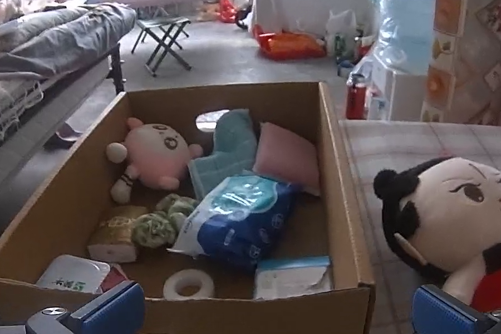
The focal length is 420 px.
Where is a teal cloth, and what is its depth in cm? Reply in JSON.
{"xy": [228, 145], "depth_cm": 54.1}
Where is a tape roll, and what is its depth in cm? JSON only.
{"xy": [188, 284], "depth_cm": 39.3}
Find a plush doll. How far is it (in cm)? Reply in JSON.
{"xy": [472, 223], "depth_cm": 30.9}
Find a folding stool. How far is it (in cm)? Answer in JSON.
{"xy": [162, 35], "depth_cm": 226.9}
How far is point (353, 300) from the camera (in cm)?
24.0
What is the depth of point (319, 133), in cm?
53.4
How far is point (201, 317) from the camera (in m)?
0.246
